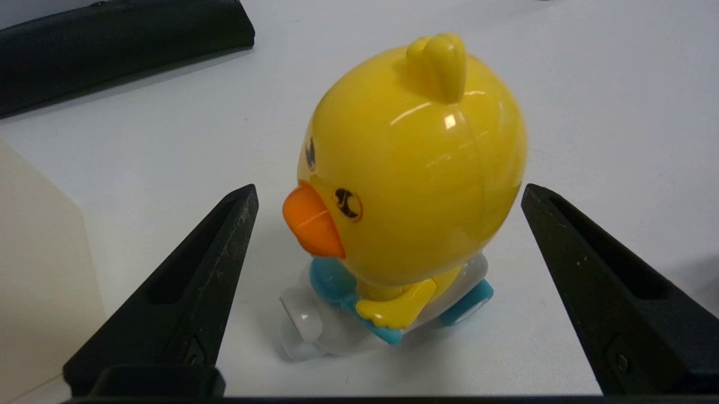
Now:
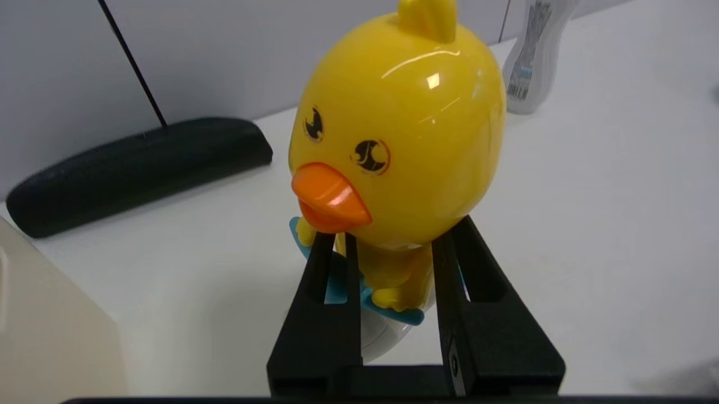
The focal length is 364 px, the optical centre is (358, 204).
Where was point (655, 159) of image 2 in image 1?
[689, 50]
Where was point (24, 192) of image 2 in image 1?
out of view
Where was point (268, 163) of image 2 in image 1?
[250, 46]
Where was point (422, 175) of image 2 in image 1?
moved
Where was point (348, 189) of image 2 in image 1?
moved
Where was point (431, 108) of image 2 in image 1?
moved
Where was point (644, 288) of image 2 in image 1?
[662, 181]
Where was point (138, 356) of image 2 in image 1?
[107, 242]
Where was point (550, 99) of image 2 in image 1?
out of view
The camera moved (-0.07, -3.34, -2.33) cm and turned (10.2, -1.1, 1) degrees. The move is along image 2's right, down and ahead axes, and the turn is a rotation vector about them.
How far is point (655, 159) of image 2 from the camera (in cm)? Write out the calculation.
Same point in image 1: (689, 50)
Lens distortion: small
Without the rotation = (689, 50) rotated by (-10.2, 1.1, -1) degrees = (680, 114)
Shift in y = 114 - 159 = -45 px
Pixels from centre = 114 - 204 = -90 px
Depth = (focal length · move down - pixels from centre · move ahead) / shift = (364 · (-3.34) - (-90) · (-2.33)) / (-45) = (-1215.76 - 209.7) / (-45) = -1425.46 / (-45) = 31.7 cm
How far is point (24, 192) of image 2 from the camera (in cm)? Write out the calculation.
Same point in image 1: out of view, so can't triangulate
Depth ≈ 26.1 cm
